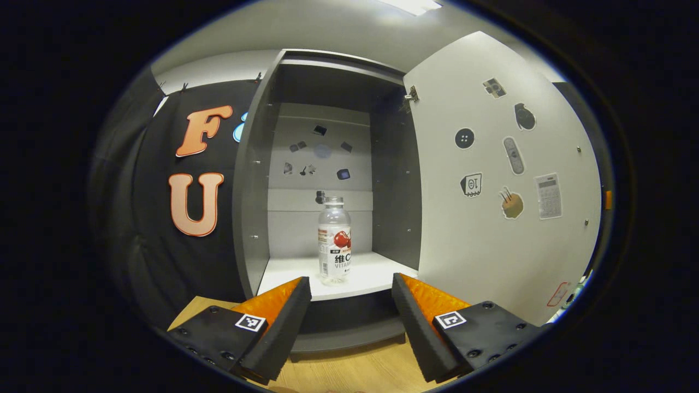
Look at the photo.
**Question:** Check whether the distance from the camera to pixel (x=378, y=161) is below 25 cm.
[A] No
[B] Yes
**Answer:** A

**Question:** Is it the case that pixel (x=254, y=213) is closer to the camera than pixel (x=226, y=288)?
[A] Yes
[B] No
**Answer:** A

**Question:** Where along the depth axis is pixel (x=283, y=167), counting from the camera?
[A] 236.7 cm
[B] 52.5 cm
[C] 143.3 cm
[D] 86.7 cm
**Answer:** B

**Question:** Does pixel (x=295, y=79) sit beyond the 60 cm mark from the camera?
[A] No
[B] Yes
**Answer:** A

**Question:** What's the camera depth reading for pixel (x=280, y=114)?
[A] 103.8 cm
[B] 201.0 cm
[C] 389.2 cm
[D] 53.6 cm
**Answer:** D

**Question:** Between pixel (x=254, y=213) and pixel (x=378, y=161), how far is it?
[A] 27.5 cm
[B] 41.9 cm
**Answer:** B

